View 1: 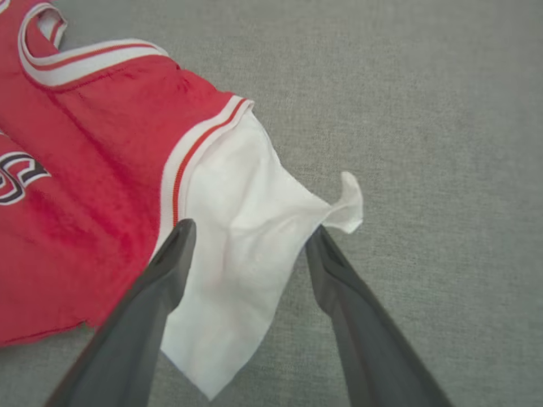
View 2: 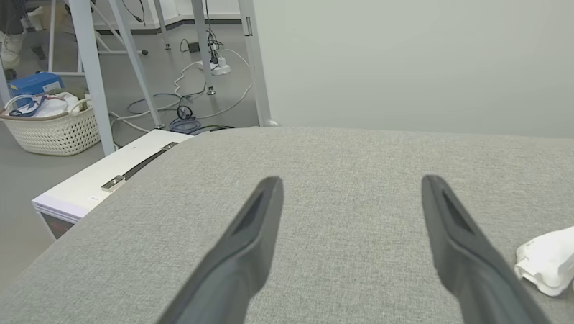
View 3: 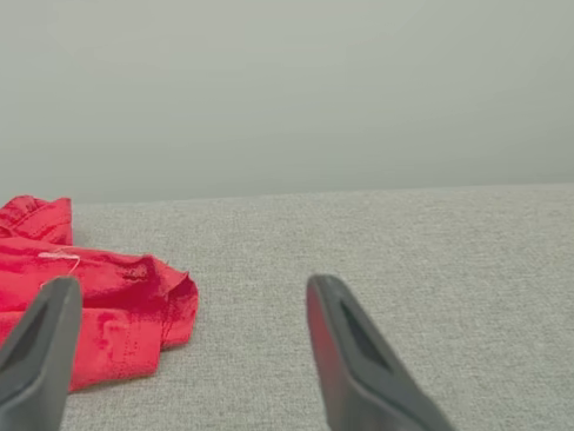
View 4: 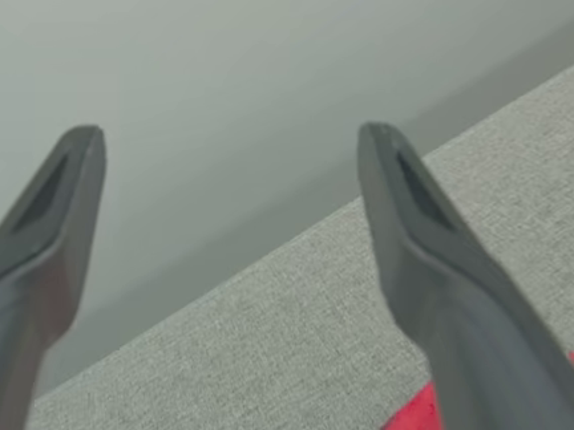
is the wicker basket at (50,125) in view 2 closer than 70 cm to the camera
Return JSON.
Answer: {"value": false}
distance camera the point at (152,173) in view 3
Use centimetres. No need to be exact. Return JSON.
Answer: {"value_cm": 71}
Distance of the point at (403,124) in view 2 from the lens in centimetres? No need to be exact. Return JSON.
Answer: {"value_cm": 68}
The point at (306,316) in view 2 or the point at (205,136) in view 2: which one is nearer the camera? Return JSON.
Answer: {"value": "point at (306,316) in view 2"}
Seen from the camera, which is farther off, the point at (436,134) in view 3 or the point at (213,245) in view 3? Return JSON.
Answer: {"value": "point at (436,134) in view 3"}
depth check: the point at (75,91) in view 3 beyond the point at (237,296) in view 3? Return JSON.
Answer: {"value": true}
